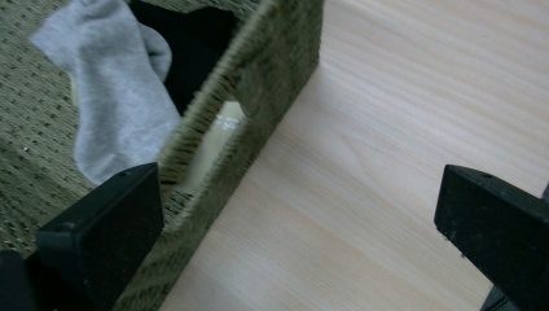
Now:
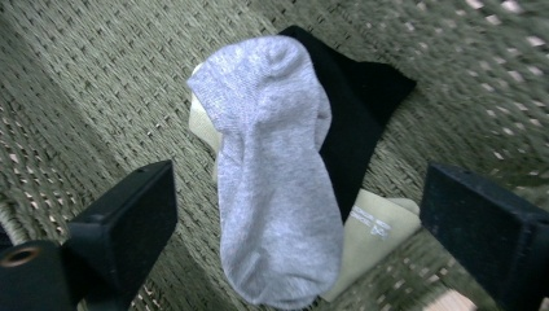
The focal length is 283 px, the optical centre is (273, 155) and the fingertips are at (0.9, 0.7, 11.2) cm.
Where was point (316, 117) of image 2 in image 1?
[144, 46]
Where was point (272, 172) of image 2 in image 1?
[111, 87]
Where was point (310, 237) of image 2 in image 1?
[152, 129]
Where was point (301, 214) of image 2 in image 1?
[141, 113]
